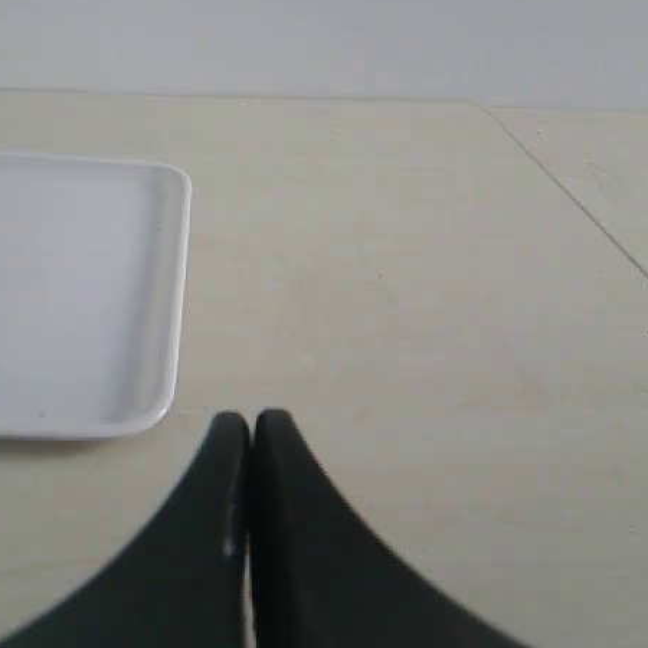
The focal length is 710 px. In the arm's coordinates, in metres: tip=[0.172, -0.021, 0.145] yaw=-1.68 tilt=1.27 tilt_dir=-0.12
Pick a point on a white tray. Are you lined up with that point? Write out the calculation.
White tray: at (2, 287)
Where the gripper would land if lowered vertically: below the picture
Error right in the picture ≈ -0.136 m
Error up in the picture ≈ 0.250 m
Picture right, in the arm's axes = (cos(yaw), sin(yaw)) = (cos(-1.68), sin(-1.68)) = (-0.109, -0.994)
Picture up, in the arm's axes = (-sin(yaw), cos(yaw)) = (0.994, -0.109)
Move = error right * picture right + error up * picture up = -0.136 * (-0.109, -0.994) + 0.250 * (0.994, -0.109) = (0.263, 0.108) m
New position = tip + move = (0.172, -0.021) + (0.263, 0.108) = (0.435, 0.087) m
Distance to move = sqrt(0.263^2 + 0.108^2) = 0.284 m
Lined up (within 0.02 m)? 0.284 >= 0.02, so no
